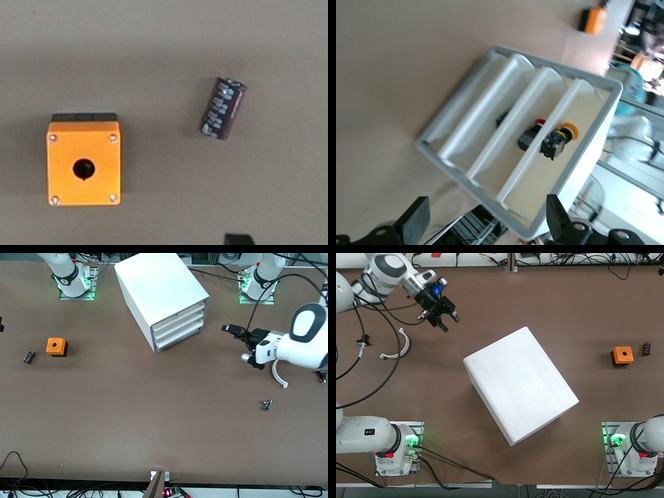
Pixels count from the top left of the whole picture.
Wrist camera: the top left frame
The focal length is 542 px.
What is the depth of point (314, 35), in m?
0.57
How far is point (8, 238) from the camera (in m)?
0.61
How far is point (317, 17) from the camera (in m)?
0.57
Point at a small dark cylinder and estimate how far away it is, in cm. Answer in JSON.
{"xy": [222, 109], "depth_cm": 56.6}
